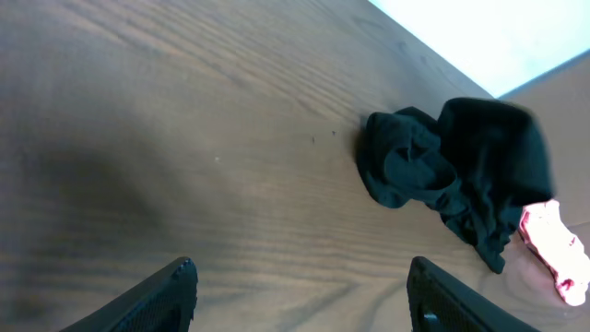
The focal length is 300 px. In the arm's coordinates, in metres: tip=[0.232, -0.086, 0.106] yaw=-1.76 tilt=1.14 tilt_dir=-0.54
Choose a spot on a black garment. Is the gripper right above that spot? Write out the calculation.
Black garment: pixel (464, 162)
Where the gripper would land: (171, 308)
Gap right in the picture ~ 0.310 m
Gap up in the picture ~ 0.190 m
Picture right, in the arm's axes = (cos(yaw), sin(yaw)) = (cos(-1.76), sin(-1.76)) = (-0.188, -0.982)
Picture up, in the arm's axes = (-sin(yaw), cos(yaw)) = (0.982, -0.188)
Move = gap right * picture right + gap up * picture up = 0.310 * (-0.188, -0.982) + 0.190 * (0.982, -0.188) = (0.128, -0.340) m
Target = tip + move = (0.232, -0.086) + (0.128, -0.340) = (0.360, -0.426) m
Length of the move = sqrt(0.128**2 + (-0.340)**2) = 0.363 m
Lined up (within 0.02 m)? 0.363 >= 0.02, so no
